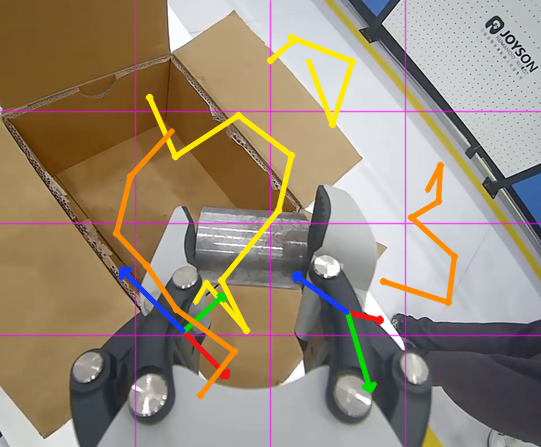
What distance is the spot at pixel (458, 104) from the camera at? 1.857 m.
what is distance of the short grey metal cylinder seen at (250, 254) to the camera 0.116 m.
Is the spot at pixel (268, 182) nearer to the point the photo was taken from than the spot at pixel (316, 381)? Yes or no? No.
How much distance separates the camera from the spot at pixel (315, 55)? 1.696 m.
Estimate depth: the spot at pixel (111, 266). 0.282 m.
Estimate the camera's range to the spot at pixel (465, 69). 1.700 m.
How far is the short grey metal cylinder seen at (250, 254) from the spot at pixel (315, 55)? 1.943 m.
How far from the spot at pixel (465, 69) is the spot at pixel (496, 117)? 0.377 m.
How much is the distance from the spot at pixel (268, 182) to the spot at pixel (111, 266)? 0.219 m.
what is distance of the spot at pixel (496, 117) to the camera 1.739 m.
